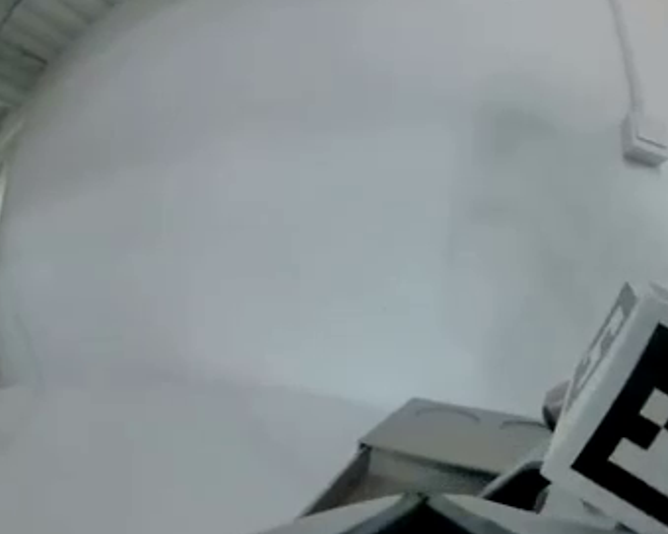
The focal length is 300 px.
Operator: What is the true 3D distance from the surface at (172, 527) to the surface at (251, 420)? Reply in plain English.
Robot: The straight-line distance between the surface at (172, 527) and the surface at (251, 420) is 22.9 centimeters.
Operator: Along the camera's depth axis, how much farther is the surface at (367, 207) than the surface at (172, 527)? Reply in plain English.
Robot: Relative to the surface at (172, 527), the surface at (367, 207) is further back by 41.4 centimeters.
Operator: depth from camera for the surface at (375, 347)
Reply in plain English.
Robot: Along the camera's viewing axis, the surface at (375, 347) is 53.4 centimeters out.
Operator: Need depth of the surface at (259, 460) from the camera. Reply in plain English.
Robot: The estimated depth of the surface at (259, 460) from the camera is 29.2 centimeters.
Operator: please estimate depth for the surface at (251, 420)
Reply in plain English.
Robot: In this image, the depth of the surface at (251, 420) is roughly 40.1 centimeters.
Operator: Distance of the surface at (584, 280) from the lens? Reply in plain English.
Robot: The estimated depth of the surface at (584, 280) from the camera is 40.7 centimeters.
